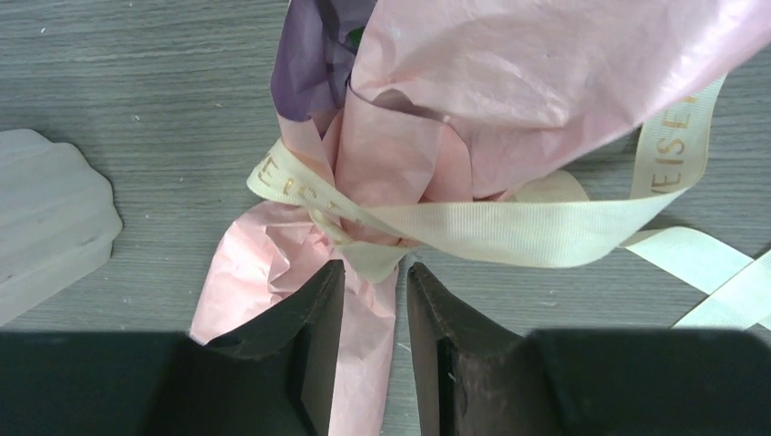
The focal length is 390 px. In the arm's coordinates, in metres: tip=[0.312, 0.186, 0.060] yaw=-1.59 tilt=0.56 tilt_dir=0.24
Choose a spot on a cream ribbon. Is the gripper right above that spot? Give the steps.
Cream ribbon: pixel (547, 229)
Where the gripper would land: (377, 259)
Gap right in the image ~ 0.060 m
Gap up in the image ~ 0.022 m
Image right, in the arm's axes = (cos(yaw), sin(yaw)) = (cos(-1.59), sin(-1.59)) = (-0.019, -1.000)
Image up, in the arm's axes = (-sin(yaw), cos(yaw)) = (1.000, -0.019)
Move = gap right * image right + gap up * image up = 0.060 * (-0.019, -1.000) + 0.022 * (1.000, -0.019) = (0.021, -0.060) m
Goal = tip + move = (0.312, 0.186) + (0.021, -0.060) = (0.333, 0.126) m
Length of the move = sqrt(0.021**2 + (-0.060)**2) = 0.064 m
Lined up (within 0.02 m)? 0.064 >= 0.02, so no
